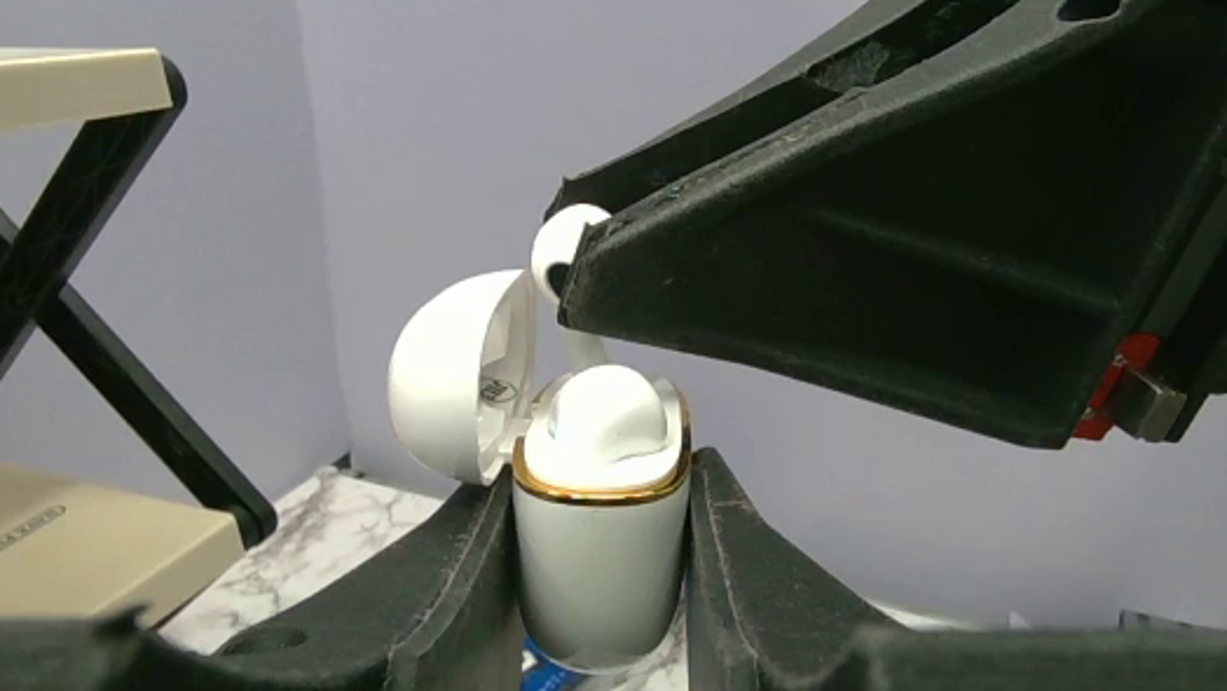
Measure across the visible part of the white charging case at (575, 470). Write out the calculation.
Actual size ≈ 5.2 cm
Endpoints: (454, 287), (671, 615)
Apparent size = √((671 - 454)² + (615 - 287)²) = 393 px
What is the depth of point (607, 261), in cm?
12.7
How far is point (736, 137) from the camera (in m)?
0.15
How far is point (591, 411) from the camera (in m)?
0.11
